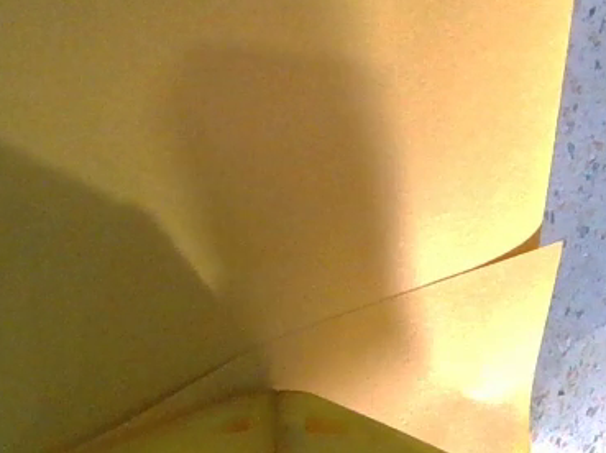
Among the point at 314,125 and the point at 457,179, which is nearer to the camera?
the point at 314,125

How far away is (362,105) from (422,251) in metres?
0.030

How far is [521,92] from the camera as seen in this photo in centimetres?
11.7

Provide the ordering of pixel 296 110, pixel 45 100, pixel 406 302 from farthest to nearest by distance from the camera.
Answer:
pixel 406 302
pixel 296 110
pixel 45 100

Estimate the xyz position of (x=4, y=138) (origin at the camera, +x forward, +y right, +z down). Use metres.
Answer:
(0.062, -0.030, -0.009)

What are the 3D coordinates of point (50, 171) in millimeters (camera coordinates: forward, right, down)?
(66, -27, -6)

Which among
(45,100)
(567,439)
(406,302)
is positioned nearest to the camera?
(45,100)

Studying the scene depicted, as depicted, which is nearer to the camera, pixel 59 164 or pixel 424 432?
pixel 59 164

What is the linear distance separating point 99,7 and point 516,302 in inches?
4.10

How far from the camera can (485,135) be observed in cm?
11.3

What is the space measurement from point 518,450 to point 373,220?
3.28 inches

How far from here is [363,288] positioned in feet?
0.336

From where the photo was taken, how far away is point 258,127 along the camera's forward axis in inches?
3.22

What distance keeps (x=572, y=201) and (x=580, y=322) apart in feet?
0.111

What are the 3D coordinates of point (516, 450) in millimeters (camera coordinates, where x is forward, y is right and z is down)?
(152, 49, 51)

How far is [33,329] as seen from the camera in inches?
2.72

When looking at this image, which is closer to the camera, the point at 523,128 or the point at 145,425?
the point at 145,425

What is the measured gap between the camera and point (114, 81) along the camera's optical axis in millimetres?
68

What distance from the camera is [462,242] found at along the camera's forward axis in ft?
0.385

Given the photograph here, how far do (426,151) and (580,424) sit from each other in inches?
4.25

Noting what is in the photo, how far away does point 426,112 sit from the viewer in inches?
3.99

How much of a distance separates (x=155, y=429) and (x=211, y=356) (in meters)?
0.012

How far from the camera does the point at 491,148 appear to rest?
11.6cm
